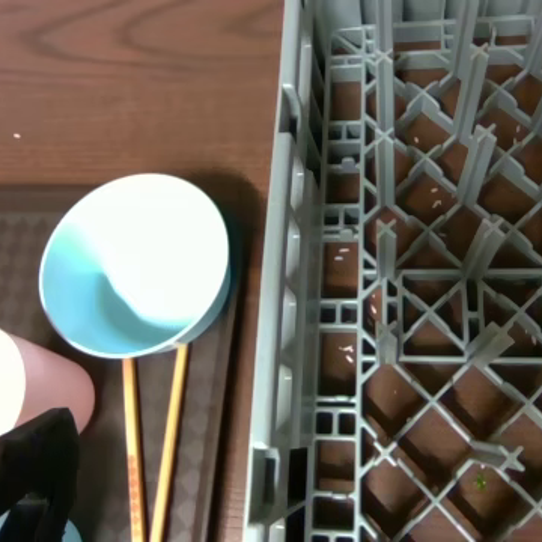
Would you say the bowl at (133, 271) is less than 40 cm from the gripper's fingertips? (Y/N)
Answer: Y
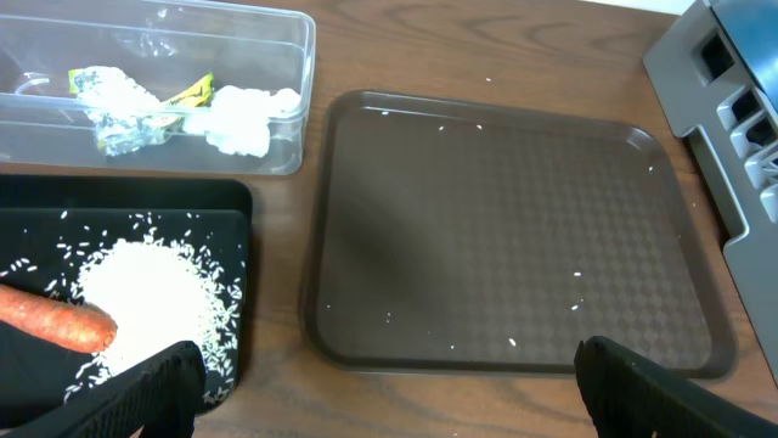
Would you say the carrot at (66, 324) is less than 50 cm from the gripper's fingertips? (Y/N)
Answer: Y
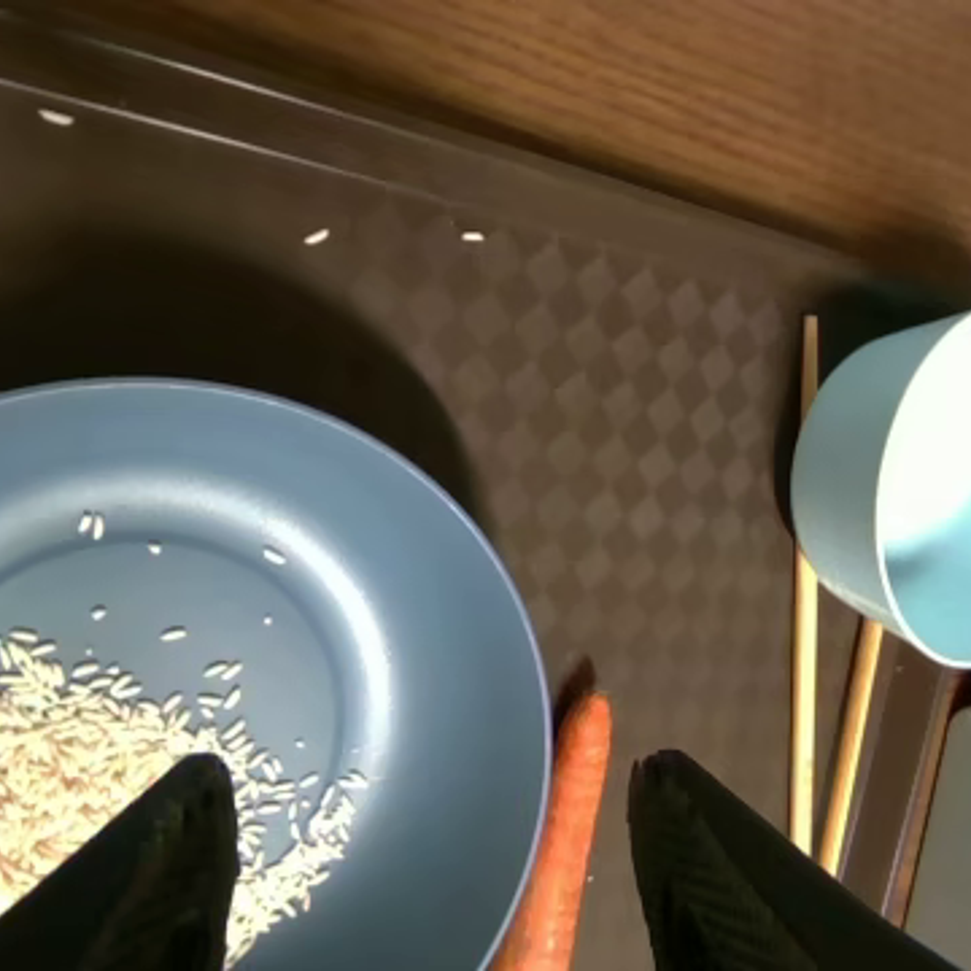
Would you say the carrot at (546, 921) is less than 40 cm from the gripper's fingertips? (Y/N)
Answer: Y
